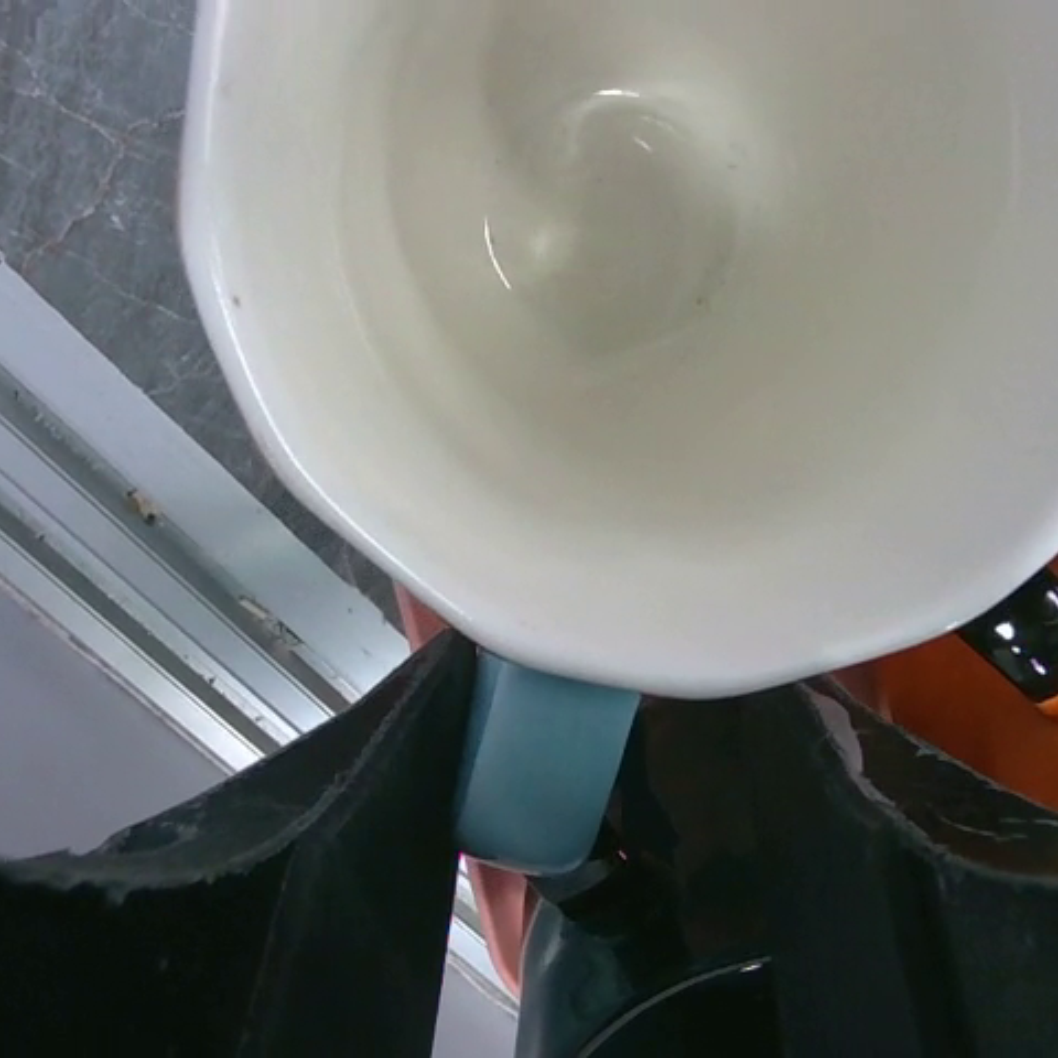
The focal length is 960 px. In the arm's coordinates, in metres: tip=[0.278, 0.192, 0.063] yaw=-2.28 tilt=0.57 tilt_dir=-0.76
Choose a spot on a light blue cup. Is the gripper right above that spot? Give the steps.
Light blue cup: pixel (547, 726)
Going straight down, the gripper lands at: (606, 651)
Offset right in the image ~ -0.008 m
Offset up in the image ~ 0.006 m (measured parallel to the ground, though from here the point appears below the landing spot)
Image right, in the arm's axes = (cos(yaw), sin(yaw)) = (cos(-2.28), sin(-2.28)) = (-0.651, -0.759)
Image up, in the arm's axes = (-sin(yaw), cos(yaw)) = (0.759, -0.651)
Move = offset right * image right + offset up * image up = -0.008 * (-0.651, -0.759) + 0.006 * (0.759, -0.651) = (0.010, 0.002) m
Goal = tip + move = (0.278, 0.192) + (0.010, 0.002) = (0.288, 0.194) m
Length of the move = sqrt(0.010**2 + 0.002**2) = 0.010 m
Lined up (within 0.02 m)? 0.010 < 0.02, so yes
